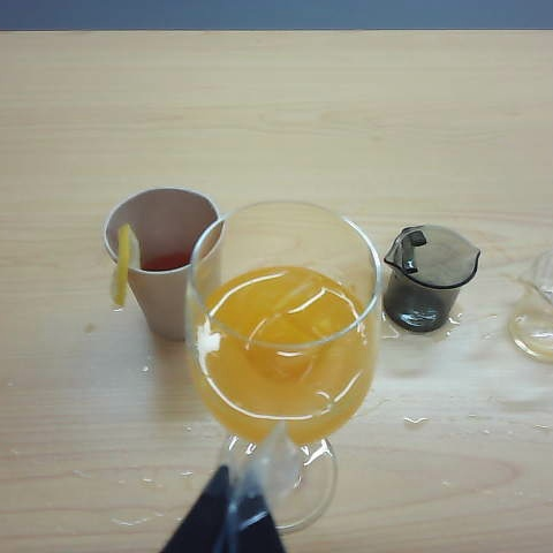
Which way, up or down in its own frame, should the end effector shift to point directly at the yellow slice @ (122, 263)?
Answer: The gripper should go down.
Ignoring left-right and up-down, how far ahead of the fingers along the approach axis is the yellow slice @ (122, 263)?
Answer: Estimated 8.0in.
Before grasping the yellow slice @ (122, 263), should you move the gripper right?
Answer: no
